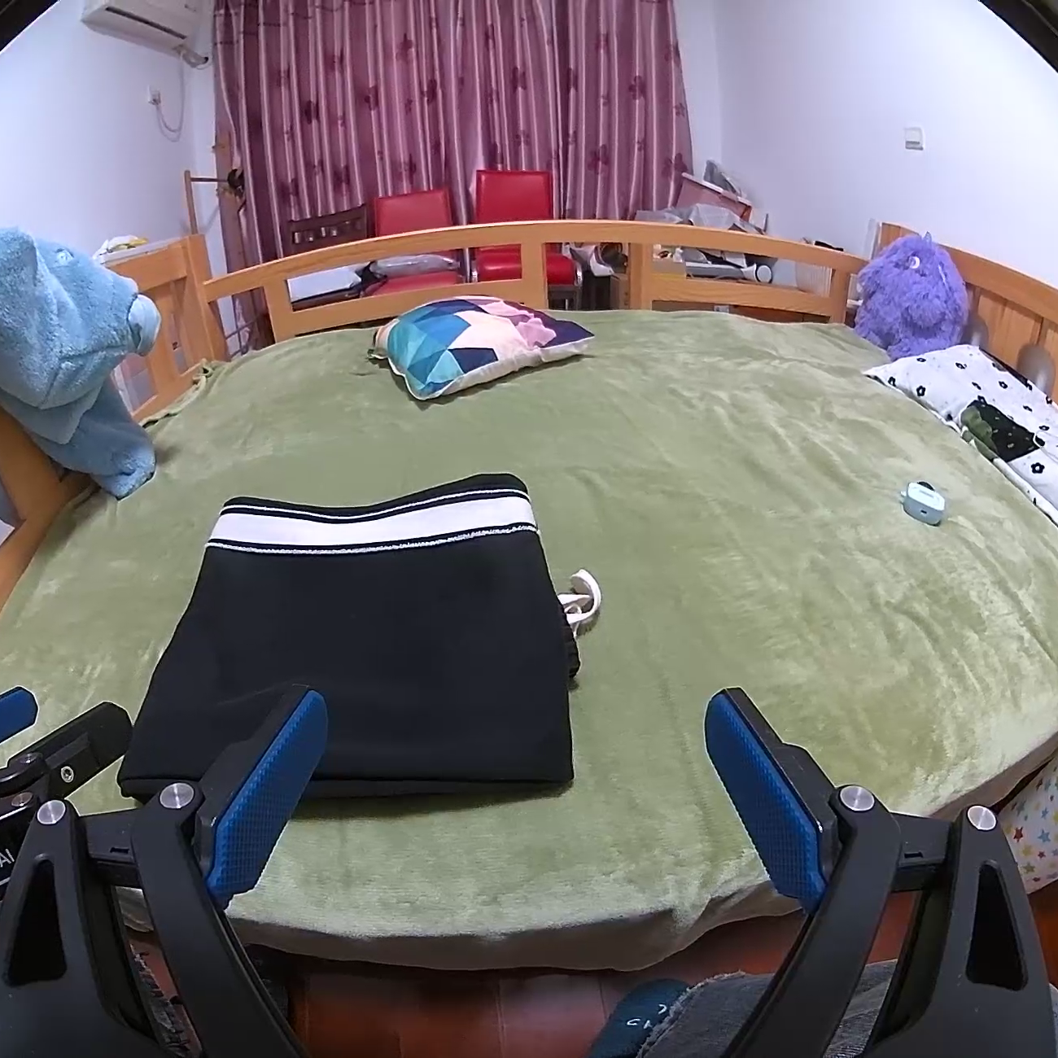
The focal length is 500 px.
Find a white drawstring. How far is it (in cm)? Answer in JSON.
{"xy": [583, 601], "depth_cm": 39.2}
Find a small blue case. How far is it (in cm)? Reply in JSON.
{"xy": [924, 497], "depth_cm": 47.0}
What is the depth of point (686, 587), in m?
0.415
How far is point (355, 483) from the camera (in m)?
0.582
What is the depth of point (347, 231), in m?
1.948
